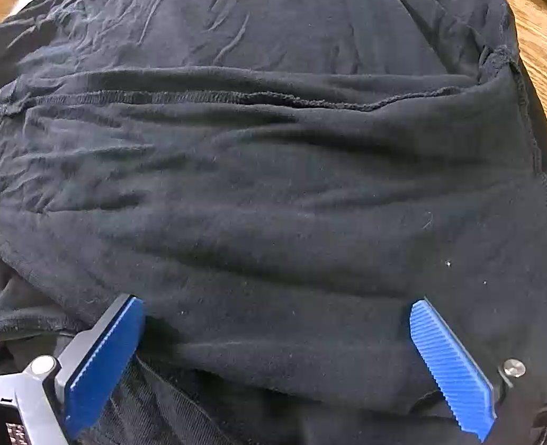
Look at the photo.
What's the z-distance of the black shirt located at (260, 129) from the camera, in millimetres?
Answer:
132 millimetres
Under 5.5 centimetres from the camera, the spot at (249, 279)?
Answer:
nope
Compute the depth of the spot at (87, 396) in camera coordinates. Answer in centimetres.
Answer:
6.5 centimetres
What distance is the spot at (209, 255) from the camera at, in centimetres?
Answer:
12.0 centimetres
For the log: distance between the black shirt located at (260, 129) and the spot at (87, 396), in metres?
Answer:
0.115 metres
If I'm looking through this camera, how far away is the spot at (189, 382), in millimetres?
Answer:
108 millimetres
